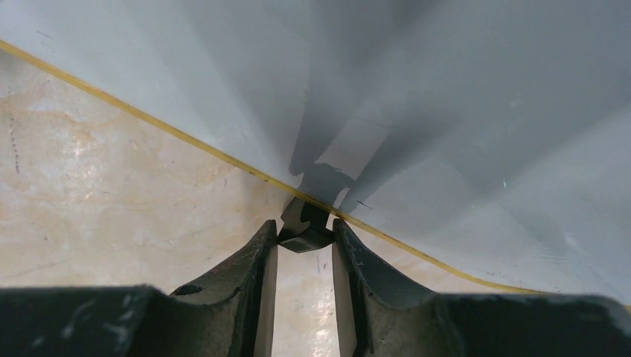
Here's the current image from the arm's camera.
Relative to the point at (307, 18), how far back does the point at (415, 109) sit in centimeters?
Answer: 2.1 cm
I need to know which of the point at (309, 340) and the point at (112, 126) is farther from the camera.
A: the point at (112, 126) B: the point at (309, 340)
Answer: B: the point at (309, 340)
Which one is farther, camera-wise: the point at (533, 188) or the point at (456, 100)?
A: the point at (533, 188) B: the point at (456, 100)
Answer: A: the point at (533, 188)
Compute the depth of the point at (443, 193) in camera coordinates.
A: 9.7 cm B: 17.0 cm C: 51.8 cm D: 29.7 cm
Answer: B: 17.0 cm
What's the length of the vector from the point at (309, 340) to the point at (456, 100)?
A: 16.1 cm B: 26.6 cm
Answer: A: 16.1 cm
